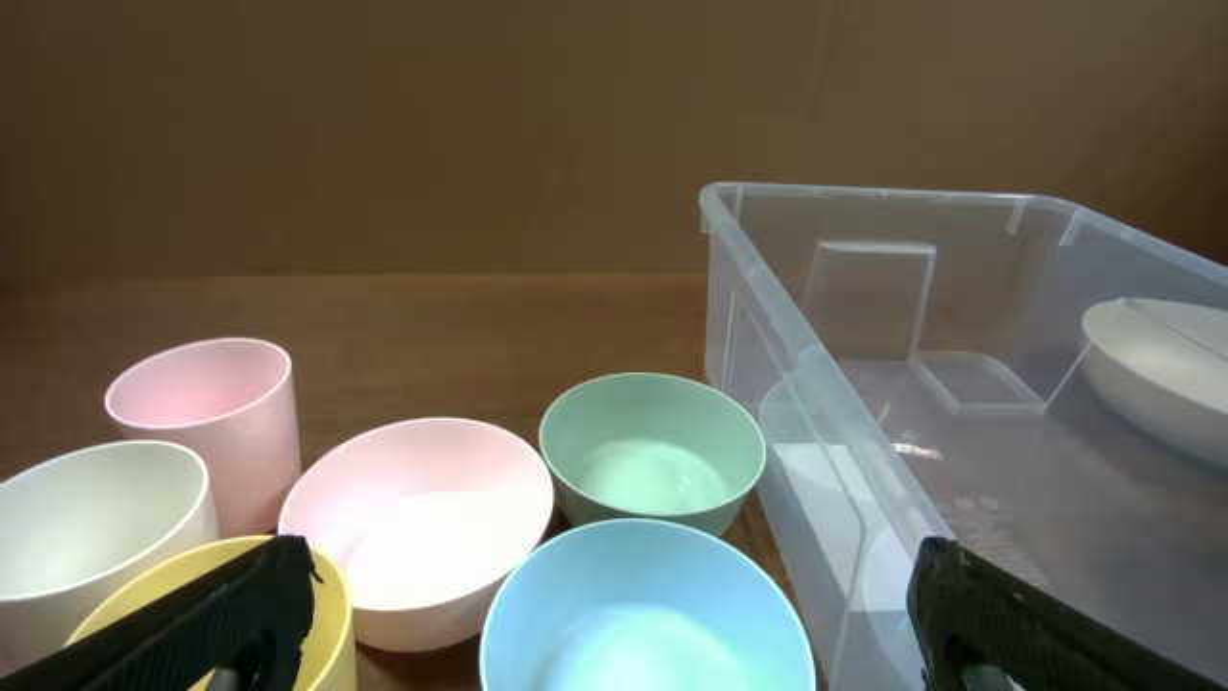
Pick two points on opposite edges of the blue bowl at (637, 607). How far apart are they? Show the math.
Real size ≈ 11.3 cm
Edges: (494, 604), (787, 604)
Size in pixels = 787 − 494 = 293 px
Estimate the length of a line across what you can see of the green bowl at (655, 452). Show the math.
Real size ≈ 11.7 cm
Edges: (541, 444), (765, 459)
Size in pixels = √((765 − 541)² + (459 − 444)²) = 225 px
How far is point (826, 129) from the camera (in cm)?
58.2
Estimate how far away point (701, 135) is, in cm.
57.0
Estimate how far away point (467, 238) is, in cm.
59.1
